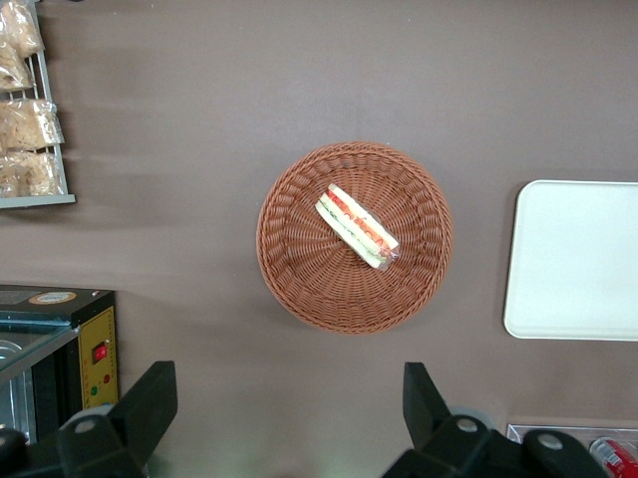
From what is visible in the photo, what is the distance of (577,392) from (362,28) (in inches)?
27.95

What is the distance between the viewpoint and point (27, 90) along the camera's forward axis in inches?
22.91

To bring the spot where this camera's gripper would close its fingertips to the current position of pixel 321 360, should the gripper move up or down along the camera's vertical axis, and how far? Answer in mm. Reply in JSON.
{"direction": "down", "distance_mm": 150}

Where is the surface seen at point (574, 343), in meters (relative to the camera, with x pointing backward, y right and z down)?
(-0.660, 0.434, 0.170)

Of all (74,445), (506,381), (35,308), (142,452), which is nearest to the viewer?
(74,445)

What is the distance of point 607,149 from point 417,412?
2.187 ft

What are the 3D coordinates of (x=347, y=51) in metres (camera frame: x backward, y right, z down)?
(-0.582, 0.039, -0.292)

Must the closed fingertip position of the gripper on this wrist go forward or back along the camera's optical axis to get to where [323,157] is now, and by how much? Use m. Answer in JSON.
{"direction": "forward", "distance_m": 0.393}

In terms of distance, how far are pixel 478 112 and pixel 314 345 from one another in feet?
1.515

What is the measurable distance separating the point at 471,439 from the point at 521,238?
0.605 metres

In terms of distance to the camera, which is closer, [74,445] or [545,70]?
[74,445]

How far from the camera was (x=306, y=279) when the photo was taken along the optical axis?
2.067ft

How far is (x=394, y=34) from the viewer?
0.577m

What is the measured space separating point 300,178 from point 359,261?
0.532ft

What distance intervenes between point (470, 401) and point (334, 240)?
0.379 metres

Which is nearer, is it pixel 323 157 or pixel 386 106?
pixel 323 157

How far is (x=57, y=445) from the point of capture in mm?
100

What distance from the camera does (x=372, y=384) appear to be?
677 mm

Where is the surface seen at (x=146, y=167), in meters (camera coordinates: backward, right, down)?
(-0.615, -0.281, -0.122)

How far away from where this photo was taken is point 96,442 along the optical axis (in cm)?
9.8

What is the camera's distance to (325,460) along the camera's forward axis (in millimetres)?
703

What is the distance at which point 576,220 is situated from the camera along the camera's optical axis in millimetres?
621

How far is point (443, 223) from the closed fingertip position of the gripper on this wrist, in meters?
0.456

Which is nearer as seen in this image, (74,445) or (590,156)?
(74,445)

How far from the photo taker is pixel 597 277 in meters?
0.637

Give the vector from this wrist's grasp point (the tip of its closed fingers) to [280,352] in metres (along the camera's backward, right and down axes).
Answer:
(-0.504, -0.059, 0.134)

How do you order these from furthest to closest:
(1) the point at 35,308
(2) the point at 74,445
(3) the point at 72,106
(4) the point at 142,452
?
(3) the point at 72,106 > (1) the point at 35,308 > (4) the point at 142,452 > (2) the point at 74,445
